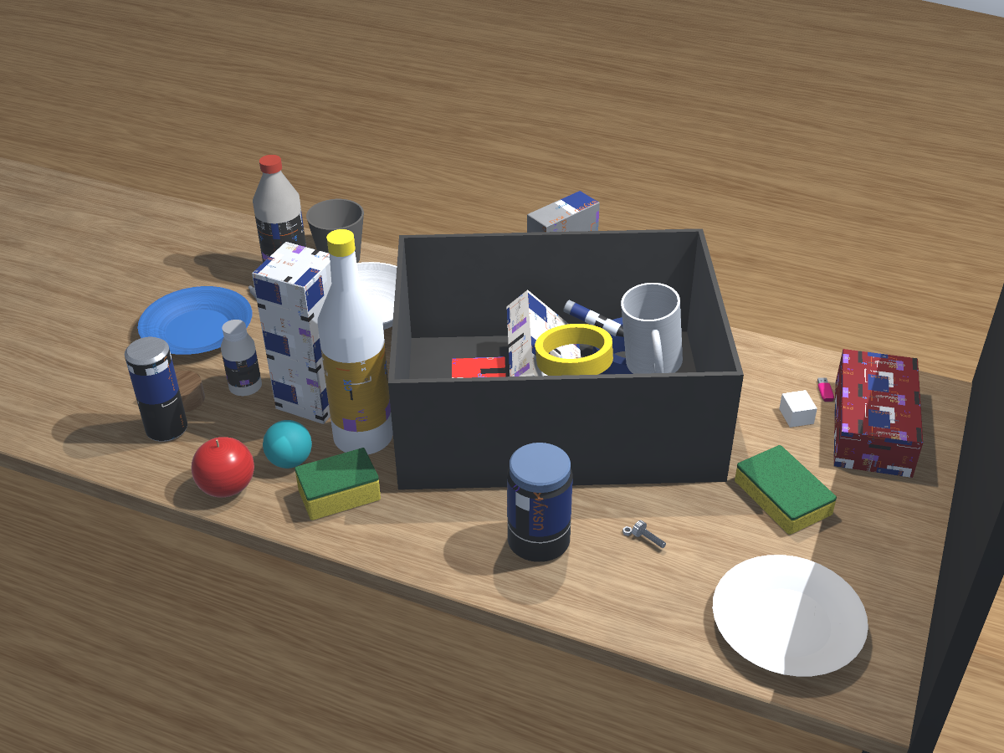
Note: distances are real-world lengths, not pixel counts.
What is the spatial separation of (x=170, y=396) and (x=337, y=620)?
761mm

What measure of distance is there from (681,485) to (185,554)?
1.14m

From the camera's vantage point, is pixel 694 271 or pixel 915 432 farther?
pixel 694 271

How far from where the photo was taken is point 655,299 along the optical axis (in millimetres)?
1511

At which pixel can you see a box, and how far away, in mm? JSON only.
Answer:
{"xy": [878, 413], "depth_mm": 1451}

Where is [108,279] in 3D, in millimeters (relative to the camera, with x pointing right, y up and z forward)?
(-592, 146, 1786)

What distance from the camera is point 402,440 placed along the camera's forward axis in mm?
1390

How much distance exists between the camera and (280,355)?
4.877 ft

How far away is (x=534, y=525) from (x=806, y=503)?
1.070 ft

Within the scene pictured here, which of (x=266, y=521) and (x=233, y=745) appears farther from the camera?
(x=233, y=745)

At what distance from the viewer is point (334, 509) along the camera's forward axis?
4.613 feet

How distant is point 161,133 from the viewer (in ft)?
11.37

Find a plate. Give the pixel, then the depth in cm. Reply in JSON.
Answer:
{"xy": [790, 615], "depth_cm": 128.6}

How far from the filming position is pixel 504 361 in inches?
61.12

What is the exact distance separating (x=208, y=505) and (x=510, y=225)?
5.829 ft

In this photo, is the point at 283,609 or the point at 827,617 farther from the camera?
the point at 283,609

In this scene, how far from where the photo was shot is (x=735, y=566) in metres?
1.32

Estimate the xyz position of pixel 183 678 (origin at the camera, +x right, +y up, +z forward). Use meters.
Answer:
(-0.539, -0.512, 2.012)

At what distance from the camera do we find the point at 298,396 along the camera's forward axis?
1.52 m
